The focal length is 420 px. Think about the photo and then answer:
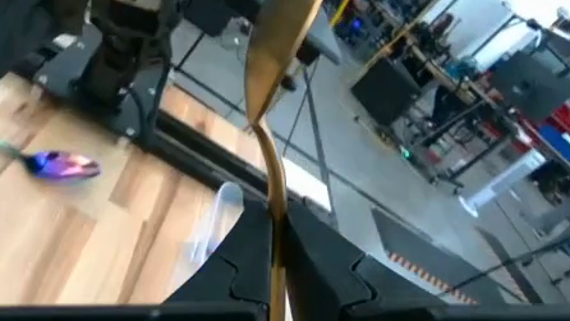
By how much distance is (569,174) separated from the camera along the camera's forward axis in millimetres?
4456

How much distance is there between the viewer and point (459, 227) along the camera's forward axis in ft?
12.838

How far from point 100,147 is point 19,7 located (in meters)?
0.289

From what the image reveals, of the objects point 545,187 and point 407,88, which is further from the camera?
point 545,187

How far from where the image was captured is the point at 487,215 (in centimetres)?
476.0

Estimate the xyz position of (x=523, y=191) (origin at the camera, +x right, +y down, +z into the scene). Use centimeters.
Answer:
(264.1, 33.6, 490.9)

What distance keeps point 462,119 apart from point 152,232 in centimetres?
443.0

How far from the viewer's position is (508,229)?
4891mm

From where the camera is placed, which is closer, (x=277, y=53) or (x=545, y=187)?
(x=277, y=53)

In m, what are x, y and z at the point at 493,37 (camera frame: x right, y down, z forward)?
(2.267, -1.347, 4.716)

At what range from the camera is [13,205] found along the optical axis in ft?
1.071

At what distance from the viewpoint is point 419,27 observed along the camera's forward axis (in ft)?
16.081

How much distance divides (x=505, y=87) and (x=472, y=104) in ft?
1.066

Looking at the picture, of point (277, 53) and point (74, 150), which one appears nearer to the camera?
point (277, 53)

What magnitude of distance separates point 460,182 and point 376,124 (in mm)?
1078

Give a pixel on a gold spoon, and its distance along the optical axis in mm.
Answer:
(283, 55), 86 mm

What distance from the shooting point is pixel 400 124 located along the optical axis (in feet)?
15.371

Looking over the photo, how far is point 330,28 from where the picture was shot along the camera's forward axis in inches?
41.01
